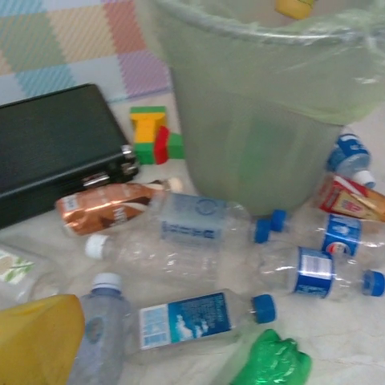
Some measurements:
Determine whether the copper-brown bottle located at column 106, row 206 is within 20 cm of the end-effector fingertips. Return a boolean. False
